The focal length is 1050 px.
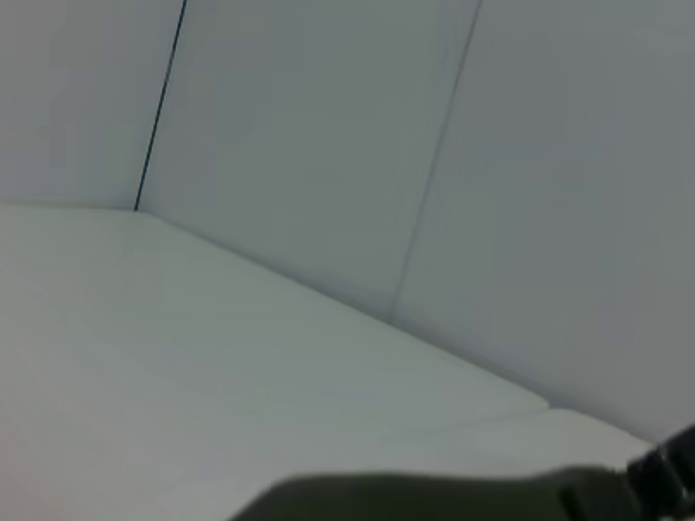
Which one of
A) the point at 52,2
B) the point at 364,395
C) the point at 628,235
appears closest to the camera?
the point at 364,395

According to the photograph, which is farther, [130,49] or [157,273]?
[130,49]

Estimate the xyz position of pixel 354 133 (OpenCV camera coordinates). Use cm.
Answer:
(0.8, -13.6, 112.2)

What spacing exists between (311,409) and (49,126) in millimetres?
557

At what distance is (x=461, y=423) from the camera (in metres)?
0.83

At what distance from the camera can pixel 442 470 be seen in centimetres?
71.5

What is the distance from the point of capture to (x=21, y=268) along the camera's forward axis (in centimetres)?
90.5

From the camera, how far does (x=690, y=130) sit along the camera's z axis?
921mm

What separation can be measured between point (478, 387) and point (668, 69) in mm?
321

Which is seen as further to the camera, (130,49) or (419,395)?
(130,49)

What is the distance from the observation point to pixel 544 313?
3.272 feet

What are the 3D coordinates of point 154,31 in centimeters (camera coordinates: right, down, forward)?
(-22.9, -27.2, 122.5)

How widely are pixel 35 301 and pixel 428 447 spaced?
0.33 meters

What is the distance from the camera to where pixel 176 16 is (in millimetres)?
1249

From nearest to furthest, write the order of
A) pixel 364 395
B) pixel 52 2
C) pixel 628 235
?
1. pixel 364 395
2. pixel 628 235
3. pixel 52 2

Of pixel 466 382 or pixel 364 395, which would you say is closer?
pixel 364 395

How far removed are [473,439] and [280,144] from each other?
0.49 m

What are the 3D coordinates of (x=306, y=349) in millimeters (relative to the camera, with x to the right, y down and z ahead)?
(-36, 77, 913)

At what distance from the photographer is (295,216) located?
3.826ft

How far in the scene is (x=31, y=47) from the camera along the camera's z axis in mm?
1092

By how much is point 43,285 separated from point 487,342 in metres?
0.42

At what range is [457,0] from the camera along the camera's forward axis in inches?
41.44

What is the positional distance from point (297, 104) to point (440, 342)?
1.028ft
